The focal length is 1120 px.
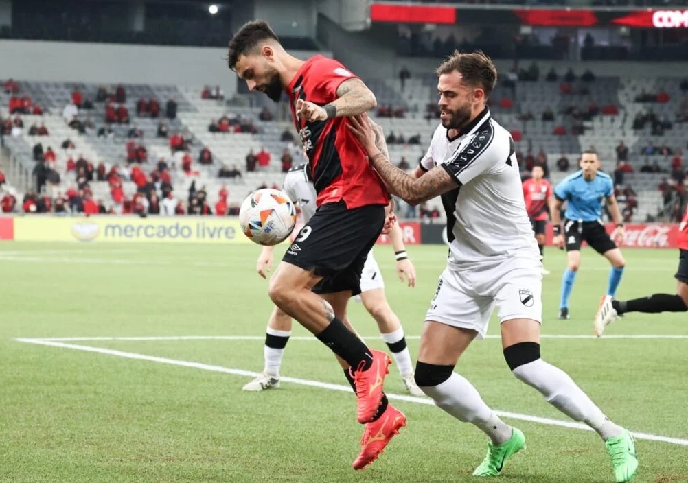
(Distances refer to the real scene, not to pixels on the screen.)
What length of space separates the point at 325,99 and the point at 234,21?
1977 inches

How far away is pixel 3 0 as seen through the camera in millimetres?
51767

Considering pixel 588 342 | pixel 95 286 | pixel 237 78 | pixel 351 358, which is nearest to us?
pixel 351 358

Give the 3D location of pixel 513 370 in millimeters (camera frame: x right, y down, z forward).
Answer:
(878, 668, 5831)

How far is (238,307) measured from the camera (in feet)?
55.1

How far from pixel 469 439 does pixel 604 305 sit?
13.6 feet

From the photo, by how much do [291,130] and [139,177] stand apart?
30.5ft

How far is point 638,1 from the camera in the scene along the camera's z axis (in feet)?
167

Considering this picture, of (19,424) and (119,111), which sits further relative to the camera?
(119,111)

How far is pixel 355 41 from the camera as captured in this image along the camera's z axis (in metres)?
54.6

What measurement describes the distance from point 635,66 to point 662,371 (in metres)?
47.7

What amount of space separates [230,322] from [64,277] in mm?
8588

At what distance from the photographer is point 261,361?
10834 mm

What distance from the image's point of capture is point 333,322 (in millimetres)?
6343

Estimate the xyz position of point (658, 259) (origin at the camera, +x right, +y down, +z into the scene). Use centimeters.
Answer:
(908, 52, 3244)

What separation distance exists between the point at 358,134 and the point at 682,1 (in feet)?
158

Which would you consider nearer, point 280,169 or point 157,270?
point 157,270

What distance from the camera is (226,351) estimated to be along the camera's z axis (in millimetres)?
11561

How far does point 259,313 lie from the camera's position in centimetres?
1603

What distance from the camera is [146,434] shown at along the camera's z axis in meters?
6.95

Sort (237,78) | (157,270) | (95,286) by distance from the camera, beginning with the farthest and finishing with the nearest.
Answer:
1. (237,78)
2. (157,270)
3. (95,286)

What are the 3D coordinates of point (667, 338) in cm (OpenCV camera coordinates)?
(386, 116, 1343)
